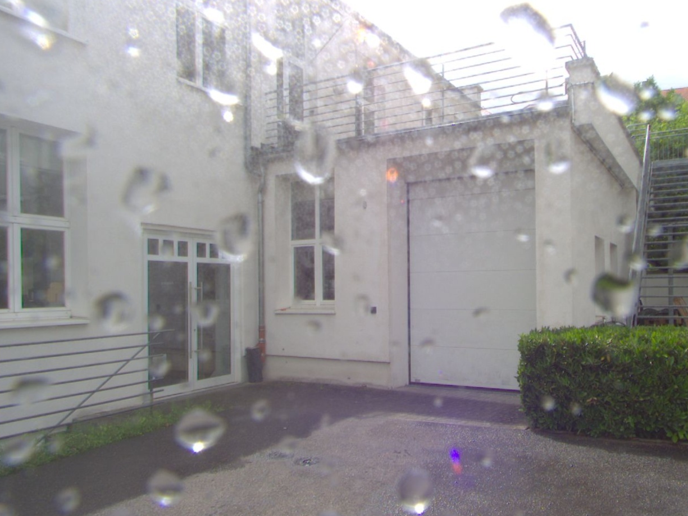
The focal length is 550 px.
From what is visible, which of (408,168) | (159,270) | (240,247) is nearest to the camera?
(408,168)

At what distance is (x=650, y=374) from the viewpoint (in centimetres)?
492

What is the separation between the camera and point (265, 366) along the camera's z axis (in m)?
10.4

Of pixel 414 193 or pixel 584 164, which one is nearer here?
pixel 584 164

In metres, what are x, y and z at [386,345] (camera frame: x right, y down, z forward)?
(0.70, 1.38, 8.93)

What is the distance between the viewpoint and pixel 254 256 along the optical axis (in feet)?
34.6

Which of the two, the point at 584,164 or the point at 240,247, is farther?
the point at 240,247

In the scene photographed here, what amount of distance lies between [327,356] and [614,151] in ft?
19.8

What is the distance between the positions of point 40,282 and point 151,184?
2684mm

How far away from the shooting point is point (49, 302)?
31.5 ft

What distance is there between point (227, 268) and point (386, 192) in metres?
4.08

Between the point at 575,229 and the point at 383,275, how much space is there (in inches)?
122

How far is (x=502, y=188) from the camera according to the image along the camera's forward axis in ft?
28.3

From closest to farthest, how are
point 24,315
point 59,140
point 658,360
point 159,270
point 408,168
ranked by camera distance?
1. point 658,360
2. point 24,315
3. point 59,140
4. point 408,168
5. point 159,270

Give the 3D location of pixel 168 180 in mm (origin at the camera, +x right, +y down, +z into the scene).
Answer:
(-2697, -1155, 9080)

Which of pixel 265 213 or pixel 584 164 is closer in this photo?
pixel 584 164

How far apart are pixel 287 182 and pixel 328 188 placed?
0.79 meters

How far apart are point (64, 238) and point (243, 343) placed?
3353mm

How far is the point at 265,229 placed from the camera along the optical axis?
10525 mm

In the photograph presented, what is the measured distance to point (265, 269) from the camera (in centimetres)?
1045

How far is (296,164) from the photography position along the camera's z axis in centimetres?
1016

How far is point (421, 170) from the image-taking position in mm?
9336

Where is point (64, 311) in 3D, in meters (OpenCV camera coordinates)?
(-3.75, 0.71, 8.02)
